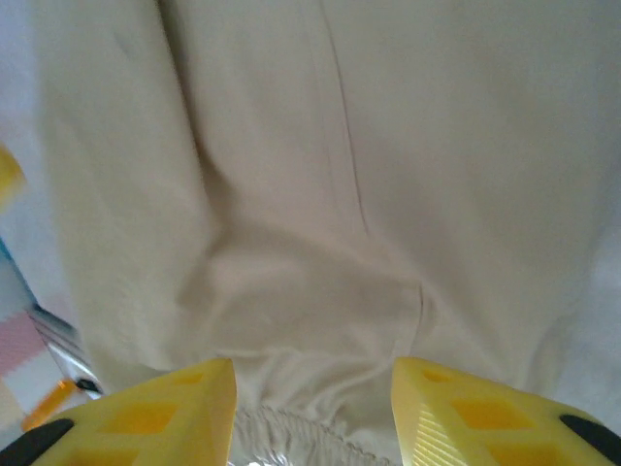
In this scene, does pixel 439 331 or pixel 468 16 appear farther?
pixel 439 331

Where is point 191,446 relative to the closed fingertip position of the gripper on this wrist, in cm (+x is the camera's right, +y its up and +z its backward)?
(-2.0, 0.0, 3.0)

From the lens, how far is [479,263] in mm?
142

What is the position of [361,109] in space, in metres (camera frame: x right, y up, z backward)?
(0.020, 0.046, -0.141)

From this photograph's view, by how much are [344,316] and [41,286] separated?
0.498 metres

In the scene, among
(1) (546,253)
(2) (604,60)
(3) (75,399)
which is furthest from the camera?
(3) (75,399)

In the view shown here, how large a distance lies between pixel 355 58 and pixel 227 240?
0.116 m

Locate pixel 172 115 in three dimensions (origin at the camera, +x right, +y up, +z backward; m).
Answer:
(-0.061, 0.054, -0.173)

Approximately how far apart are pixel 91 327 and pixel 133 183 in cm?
8.2

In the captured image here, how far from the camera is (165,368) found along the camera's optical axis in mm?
211

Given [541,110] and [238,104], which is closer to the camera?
[541,110]

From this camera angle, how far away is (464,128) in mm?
124

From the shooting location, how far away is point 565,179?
114 mm

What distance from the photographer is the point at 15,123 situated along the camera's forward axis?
12.45 inches

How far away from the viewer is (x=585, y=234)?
118 mm

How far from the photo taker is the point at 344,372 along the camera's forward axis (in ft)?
0.663

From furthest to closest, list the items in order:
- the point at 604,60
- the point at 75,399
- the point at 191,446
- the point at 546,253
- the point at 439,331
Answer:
the point at 75,399 > the point at 439,331 > the point at 546,253 > the point at 604,60 > the point at 191,446

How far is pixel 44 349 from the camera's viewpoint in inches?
26.09

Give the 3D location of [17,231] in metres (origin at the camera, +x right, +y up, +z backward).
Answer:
(-0.349, 0.003, -0.457)

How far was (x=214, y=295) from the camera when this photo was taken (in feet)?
0.694

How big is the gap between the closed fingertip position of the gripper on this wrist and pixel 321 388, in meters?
0.130

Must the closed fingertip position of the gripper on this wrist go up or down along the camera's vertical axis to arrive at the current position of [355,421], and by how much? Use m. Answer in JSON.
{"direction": "down", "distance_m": 0.068}

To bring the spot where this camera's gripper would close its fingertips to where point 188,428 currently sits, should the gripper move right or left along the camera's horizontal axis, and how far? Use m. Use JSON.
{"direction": "left", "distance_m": 0.021}

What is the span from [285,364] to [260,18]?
171 millimetres

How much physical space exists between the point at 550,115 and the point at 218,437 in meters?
0.121

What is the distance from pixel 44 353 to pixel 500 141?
0.791m

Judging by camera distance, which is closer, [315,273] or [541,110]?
[541,110]
